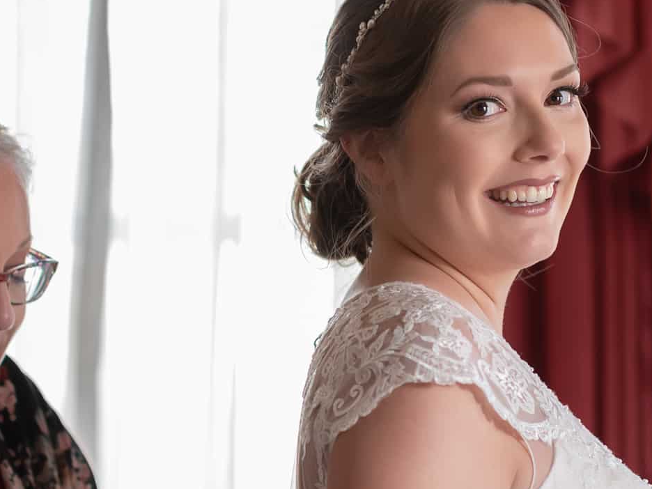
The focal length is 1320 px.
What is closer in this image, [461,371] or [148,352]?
[461,371]

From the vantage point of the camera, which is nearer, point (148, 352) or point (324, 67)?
point (324, 67)

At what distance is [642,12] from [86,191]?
4.00ft

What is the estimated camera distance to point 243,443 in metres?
2.89

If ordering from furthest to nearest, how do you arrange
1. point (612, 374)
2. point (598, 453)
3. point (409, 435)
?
1. point (612, 374)
2. point (598, 453)
3. point (409, 435)

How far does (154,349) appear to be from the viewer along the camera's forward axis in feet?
9.53

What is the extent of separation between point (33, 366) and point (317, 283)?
67 cm

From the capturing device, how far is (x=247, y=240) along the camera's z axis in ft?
9.49

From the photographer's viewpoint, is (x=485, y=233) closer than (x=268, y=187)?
Yes

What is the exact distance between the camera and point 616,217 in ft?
9.02

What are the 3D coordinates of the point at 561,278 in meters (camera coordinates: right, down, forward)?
(0.48, 0.07, 2.72)

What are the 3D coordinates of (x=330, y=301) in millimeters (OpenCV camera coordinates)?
(9, 126, 2889)

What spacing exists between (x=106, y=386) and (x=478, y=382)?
185 cm

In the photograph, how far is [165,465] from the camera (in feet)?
9.51

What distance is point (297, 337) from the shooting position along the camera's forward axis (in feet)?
9.48

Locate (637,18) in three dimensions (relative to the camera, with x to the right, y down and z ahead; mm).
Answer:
(609, -443, 2648)

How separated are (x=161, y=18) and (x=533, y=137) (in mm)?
1707

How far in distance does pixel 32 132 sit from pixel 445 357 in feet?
6.23

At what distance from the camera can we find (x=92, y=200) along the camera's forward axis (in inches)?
114

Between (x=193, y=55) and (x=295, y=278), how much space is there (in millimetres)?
534

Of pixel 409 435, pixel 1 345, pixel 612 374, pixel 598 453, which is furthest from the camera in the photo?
pixel 612 374

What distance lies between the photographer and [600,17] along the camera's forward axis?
2.59 metres

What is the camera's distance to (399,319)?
1.25 m
